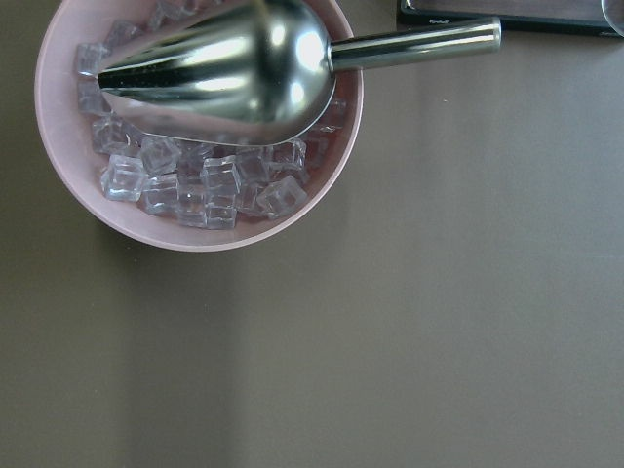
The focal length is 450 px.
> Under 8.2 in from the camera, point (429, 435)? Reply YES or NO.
NO
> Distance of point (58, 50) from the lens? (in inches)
11.0 in
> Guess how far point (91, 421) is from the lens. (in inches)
14.1 in
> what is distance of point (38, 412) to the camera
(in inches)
14.0 in
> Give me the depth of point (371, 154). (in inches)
14.7 in
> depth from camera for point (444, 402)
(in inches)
14.4 in
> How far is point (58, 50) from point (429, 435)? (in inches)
15.2 in
